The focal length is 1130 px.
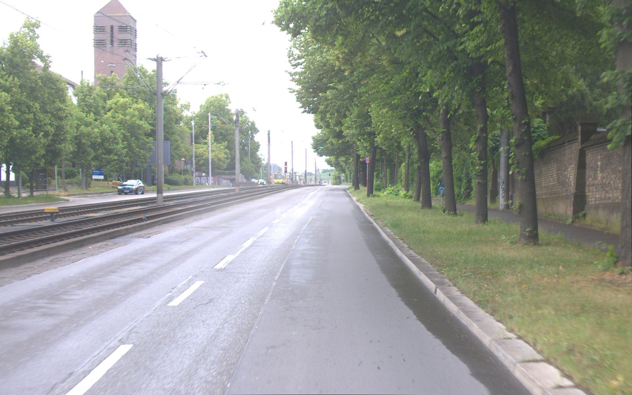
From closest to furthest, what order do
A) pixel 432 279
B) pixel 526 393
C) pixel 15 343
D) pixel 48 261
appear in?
pixel 526 393
pixel 15 343
pixel 432 279
pixel 48 261

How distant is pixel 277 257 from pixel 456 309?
8.59 metres

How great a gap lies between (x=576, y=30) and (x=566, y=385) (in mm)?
14896

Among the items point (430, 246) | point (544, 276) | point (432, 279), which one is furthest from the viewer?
point (430, 246)

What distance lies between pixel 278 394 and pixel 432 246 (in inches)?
548

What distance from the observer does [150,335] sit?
34.9 feet

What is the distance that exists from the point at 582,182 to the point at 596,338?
25177 mm

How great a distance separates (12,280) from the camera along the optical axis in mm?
15745

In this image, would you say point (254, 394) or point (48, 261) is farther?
point (48, 261)

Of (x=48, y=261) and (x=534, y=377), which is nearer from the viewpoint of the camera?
(x=534, y=377)

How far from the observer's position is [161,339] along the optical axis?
10470 millimetres

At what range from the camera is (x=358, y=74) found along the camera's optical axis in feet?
131

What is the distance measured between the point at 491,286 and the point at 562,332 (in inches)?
166

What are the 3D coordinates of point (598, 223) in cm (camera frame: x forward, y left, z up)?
(3059, -773, -80)

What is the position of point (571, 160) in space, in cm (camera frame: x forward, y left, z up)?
(3514, -803, 102)

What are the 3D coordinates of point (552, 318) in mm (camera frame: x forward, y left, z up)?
(10435, -2204, -1153)

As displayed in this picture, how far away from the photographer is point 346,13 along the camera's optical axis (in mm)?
30321

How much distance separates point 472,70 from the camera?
28.9 metres

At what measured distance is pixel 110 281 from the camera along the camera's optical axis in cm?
1598

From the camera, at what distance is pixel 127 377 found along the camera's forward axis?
8614 mm

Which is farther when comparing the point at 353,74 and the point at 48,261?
the point at 353,74

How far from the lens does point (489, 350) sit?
9851 millimetres

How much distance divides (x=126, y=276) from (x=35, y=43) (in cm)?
5892
